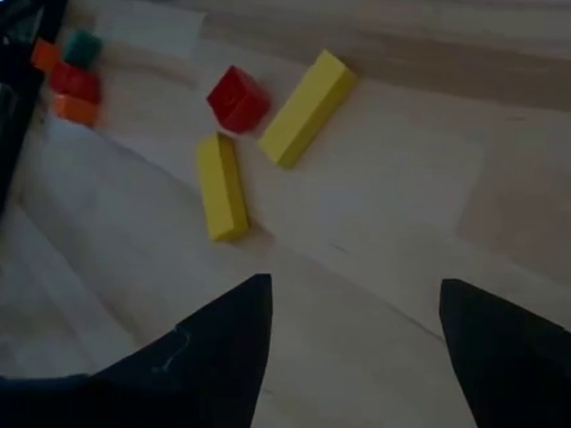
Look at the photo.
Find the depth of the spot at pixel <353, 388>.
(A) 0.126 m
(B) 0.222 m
B
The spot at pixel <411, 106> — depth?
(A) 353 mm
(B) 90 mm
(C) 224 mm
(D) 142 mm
C
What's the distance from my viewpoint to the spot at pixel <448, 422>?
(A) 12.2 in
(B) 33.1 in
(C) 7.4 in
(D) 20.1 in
C
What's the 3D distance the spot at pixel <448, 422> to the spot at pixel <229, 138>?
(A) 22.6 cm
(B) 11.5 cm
A
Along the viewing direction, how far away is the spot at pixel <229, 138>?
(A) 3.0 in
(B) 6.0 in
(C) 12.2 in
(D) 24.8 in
C
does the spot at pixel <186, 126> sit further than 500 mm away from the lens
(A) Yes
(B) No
B
